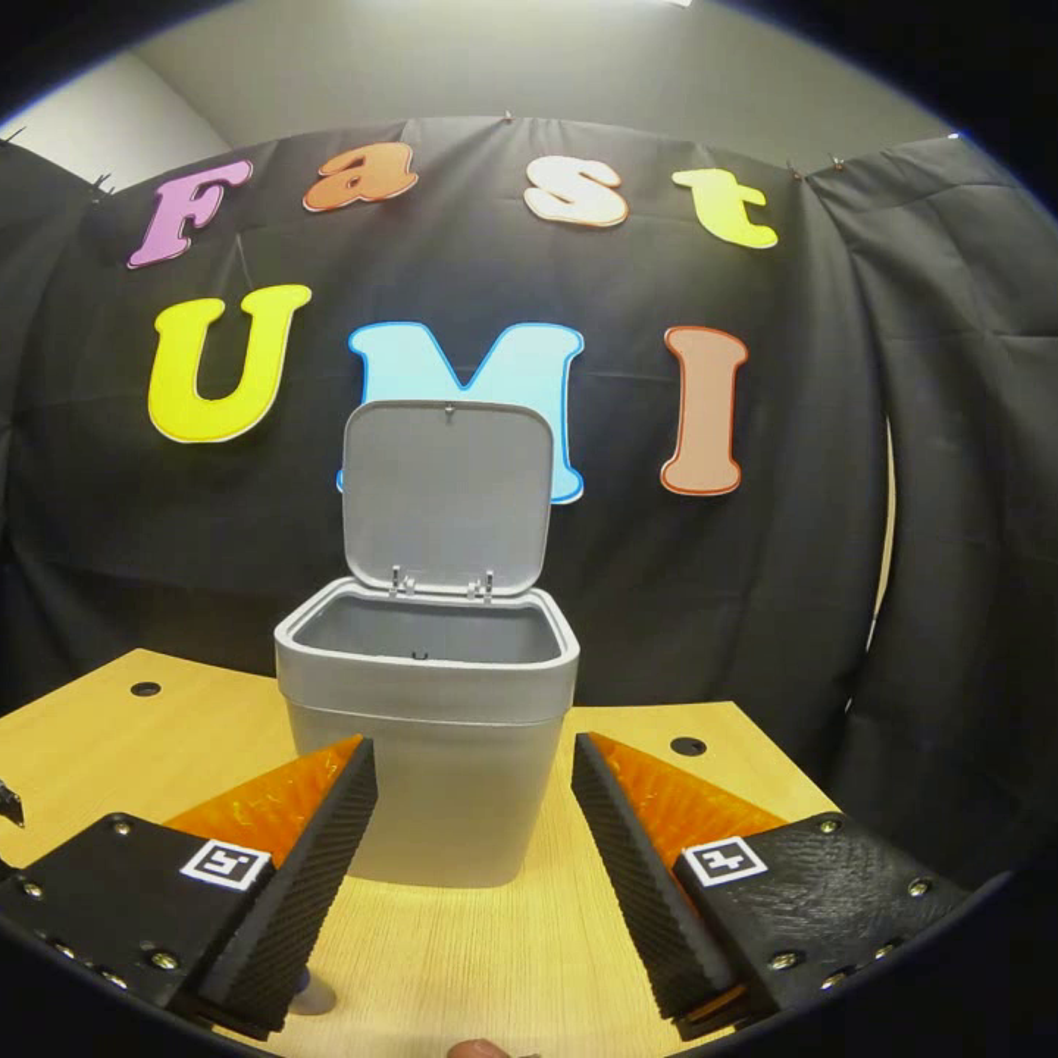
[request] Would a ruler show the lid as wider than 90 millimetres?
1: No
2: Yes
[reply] 2
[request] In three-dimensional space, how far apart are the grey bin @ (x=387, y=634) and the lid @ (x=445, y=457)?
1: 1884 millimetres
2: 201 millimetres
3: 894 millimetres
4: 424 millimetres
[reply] 2
